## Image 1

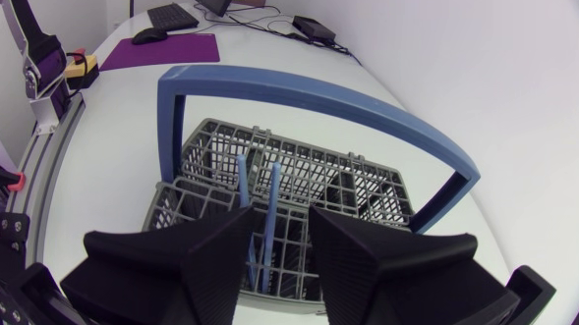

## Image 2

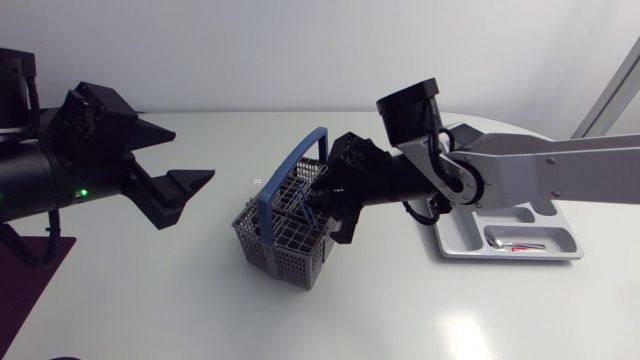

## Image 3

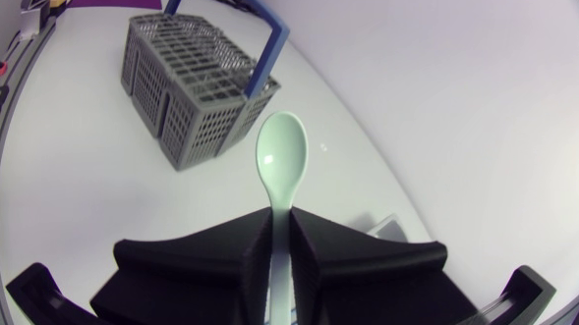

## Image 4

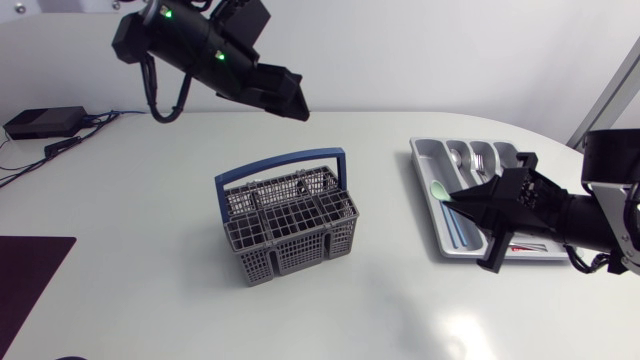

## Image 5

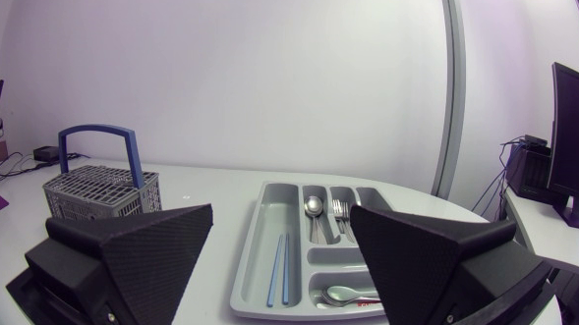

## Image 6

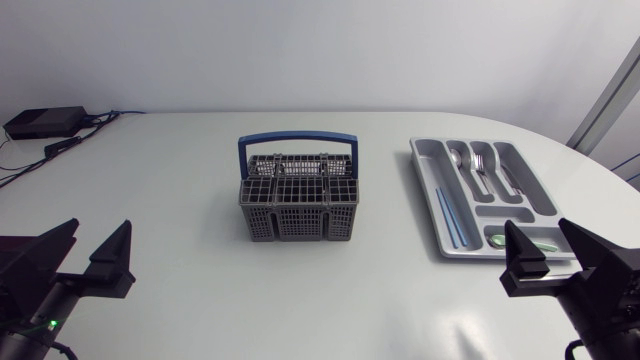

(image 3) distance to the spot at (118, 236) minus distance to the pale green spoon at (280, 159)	7.4 cm
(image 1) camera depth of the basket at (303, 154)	21.7 cm
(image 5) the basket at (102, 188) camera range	26.1 cm
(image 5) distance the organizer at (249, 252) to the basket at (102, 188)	25.5 cm
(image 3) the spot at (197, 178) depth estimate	28.3 cm
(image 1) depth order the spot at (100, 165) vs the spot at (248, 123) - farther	the spot at (248, 123)
